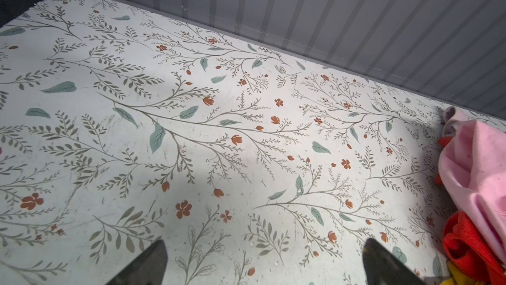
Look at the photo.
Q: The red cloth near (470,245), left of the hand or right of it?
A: Right.
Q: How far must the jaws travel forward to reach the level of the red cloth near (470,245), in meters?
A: 0.091 meters.
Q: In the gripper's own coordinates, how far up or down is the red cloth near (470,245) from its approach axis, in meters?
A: 0.124 meters down.
